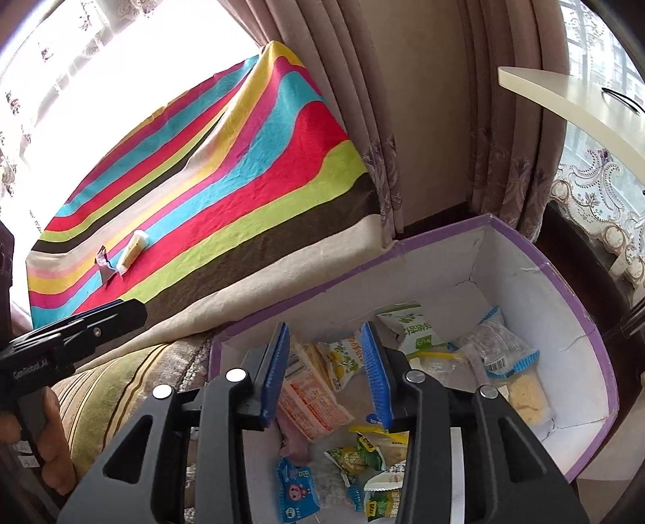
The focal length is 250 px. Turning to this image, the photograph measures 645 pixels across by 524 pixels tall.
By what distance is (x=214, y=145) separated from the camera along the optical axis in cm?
37.1

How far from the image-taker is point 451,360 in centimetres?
20.8

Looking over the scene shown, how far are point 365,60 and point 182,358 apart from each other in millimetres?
596

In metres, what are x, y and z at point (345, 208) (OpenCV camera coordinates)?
(0.019, -0.053, 0.216)

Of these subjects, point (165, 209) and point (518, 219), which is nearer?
point (165, 209)

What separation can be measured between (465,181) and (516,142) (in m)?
0.391

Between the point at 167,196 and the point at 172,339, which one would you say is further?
the point at 167,196

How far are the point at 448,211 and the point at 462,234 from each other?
0.763 m

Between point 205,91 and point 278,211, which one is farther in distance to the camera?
point 205,91

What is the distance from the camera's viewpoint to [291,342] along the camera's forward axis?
0.711 ft

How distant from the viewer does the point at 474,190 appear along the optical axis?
752 mm

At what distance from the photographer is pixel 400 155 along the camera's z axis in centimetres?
61.3

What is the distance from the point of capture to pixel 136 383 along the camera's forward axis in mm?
145

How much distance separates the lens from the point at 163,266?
26.2 centimetres

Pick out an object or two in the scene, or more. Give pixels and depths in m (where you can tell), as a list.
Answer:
- orange-printed packet [311,403]: 0.203 m
- purple-rimmed box [537,302]
- pale shelf [585,105]
- small blue packet [296,492]
- pale yellow biscuit pack [528,399]

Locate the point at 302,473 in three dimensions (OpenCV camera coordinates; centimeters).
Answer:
(-1.9, 19.1, 17.1)

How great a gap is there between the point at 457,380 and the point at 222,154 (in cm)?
45.5

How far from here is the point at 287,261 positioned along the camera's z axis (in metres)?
0.201
